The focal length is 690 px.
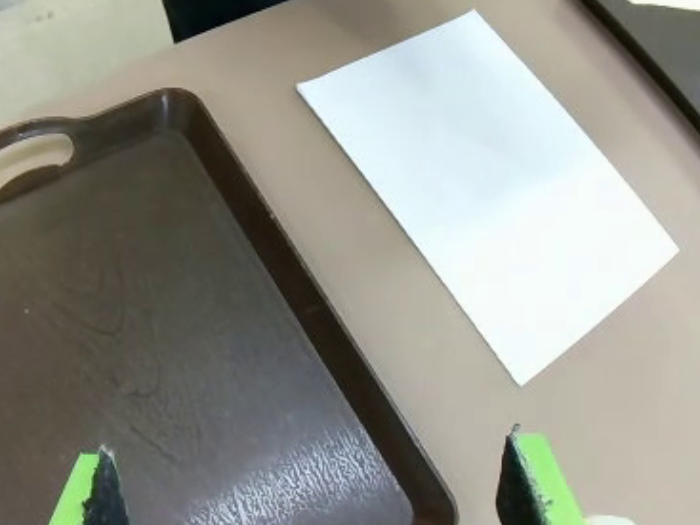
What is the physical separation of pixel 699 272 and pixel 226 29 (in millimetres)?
472

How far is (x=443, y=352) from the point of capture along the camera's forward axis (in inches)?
19.25

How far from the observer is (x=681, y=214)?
0.588 m

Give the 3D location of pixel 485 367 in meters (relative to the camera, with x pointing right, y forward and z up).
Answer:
(0.099, 0.491, -0.076)

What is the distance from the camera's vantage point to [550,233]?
1.801 feet

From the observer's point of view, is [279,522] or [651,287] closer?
[279,522]

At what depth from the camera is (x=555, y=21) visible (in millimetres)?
658

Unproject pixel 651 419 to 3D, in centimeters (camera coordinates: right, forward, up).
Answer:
(23.9, 50.0, -12.3)

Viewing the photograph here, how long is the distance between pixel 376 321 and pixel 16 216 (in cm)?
27.4

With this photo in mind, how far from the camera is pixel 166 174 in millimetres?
498

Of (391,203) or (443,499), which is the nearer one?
(443,499)

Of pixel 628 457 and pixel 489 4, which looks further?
pixel 489 4

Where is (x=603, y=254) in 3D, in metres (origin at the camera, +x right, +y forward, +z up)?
(0.213, 0.551, 0.006)

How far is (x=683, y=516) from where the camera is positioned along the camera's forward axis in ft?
1.550

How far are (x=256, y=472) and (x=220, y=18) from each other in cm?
56.6

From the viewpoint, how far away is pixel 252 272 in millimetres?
481

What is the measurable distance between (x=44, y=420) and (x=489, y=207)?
1.213 feet

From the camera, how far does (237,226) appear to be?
492 mm

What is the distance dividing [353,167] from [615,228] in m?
0.232

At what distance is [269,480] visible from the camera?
1.397 ft

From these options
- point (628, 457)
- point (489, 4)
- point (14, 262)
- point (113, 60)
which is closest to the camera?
point (14, 262)

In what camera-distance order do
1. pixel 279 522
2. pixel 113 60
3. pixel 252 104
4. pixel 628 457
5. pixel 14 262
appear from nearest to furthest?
pixel 279 522 < pixel 14 262 < pixel 628 457 < pixel 252 104 < pixel 113 60

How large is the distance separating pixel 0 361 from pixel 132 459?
11.2 cm
